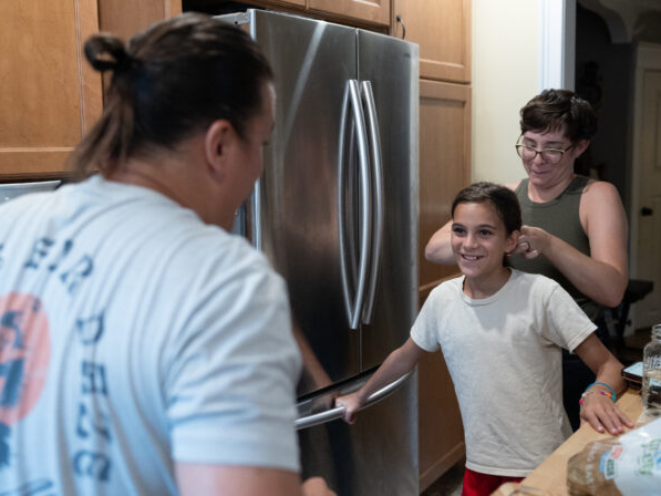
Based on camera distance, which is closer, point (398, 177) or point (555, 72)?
point (398, 177)

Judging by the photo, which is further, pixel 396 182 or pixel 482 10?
pixel 482 10

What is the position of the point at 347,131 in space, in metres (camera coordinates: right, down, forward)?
(0.05, -0.33, 2.00)

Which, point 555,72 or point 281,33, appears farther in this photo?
point 555,72

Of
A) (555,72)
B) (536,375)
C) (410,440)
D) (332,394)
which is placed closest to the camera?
(536,375)

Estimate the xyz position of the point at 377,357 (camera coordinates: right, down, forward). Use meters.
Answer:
(0.15, 0.34, 2.21)

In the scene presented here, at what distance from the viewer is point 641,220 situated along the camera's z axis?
5.22 metres

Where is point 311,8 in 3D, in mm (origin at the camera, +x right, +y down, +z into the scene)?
(-58, -737, 2163)

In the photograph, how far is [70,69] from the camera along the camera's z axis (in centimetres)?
162

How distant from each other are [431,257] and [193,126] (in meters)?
1.30

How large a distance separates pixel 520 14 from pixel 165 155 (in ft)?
8.50

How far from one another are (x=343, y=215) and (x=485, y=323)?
1.98ft

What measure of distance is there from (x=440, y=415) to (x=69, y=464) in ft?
8.08

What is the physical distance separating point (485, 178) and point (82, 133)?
1945 mm

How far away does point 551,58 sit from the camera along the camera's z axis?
113 inches

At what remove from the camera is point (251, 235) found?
1785 millimetres

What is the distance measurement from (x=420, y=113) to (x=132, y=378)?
226cm

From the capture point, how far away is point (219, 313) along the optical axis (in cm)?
56

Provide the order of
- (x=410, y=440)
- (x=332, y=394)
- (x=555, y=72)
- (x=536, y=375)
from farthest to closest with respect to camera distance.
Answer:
1. (x=555, y=72)
2. (x=410, y=440)
3. (x=332, y=394)
4. (x=536, y=375)

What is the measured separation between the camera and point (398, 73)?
7.34 feet

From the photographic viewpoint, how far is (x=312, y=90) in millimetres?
1883

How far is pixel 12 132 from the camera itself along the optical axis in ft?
5.07

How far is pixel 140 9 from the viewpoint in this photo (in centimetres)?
175
